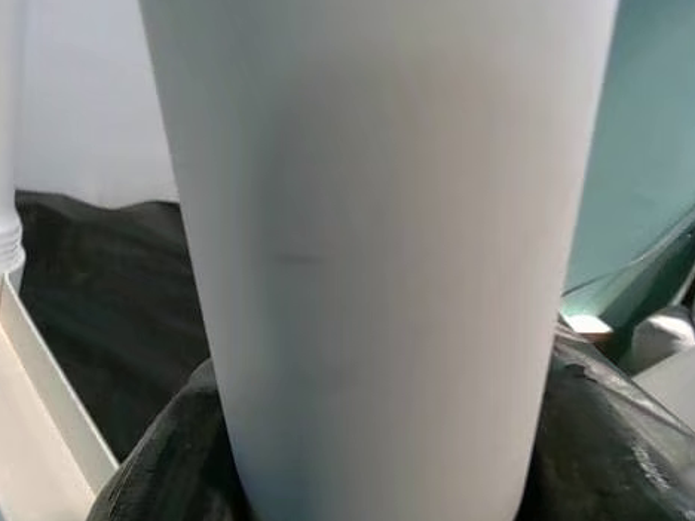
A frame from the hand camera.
What's the range from the camera to pixel (x=39, y=279) (m)?

0.443 m

What distance is pixel (x=247, y=465) from the camera at (m)?

0.061 m

What's the straight distance from pixel (x=113, y=486) over to pixel (x=627, y=413) (m)?

0.054 m

I'd like the distance from the camera to pixel (x=226, y=518). (in m)

0.058 m

Is pixel (x=627, y=413) out past 0.03 m from the camera?

Yep

Can you tell if pixel (x=6, y=382) is closer to the camera than pixel (x=113, y=486)?

Nope

